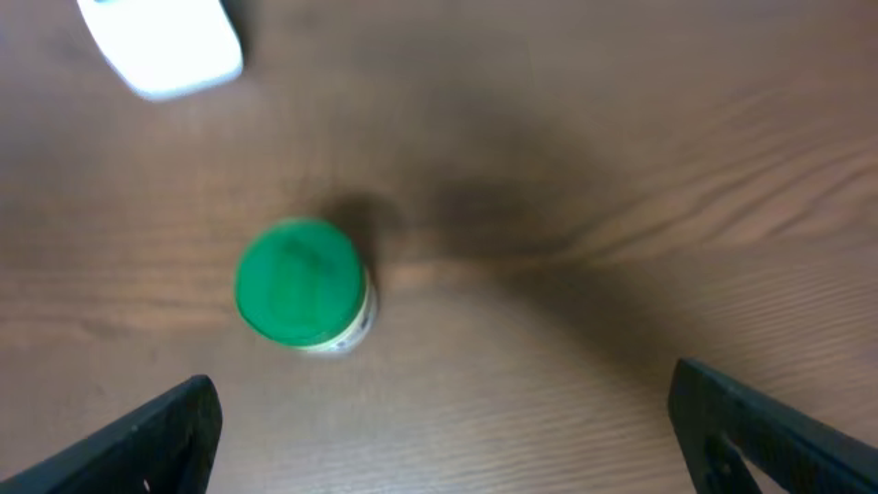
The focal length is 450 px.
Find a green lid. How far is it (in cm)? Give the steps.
Position in the image: (299, 286)
Edge pixels: (255, 329), (347, 237)
Size in the image = sqrt((347 - 255)**2 + (329 - 237)**2) = 130 px
Physical size ~ 6.5 cm
Distance from the camera = focal length * physical size / size in the image = 450 * 6.5 / 130 = 22.5 cm
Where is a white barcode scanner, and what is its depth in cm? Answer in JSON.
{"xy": [169, 45], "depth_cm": 32.5}
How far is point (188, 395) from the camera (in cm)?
8.2
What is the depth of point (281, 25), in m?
0.374
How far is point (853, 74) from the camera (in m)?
0.371
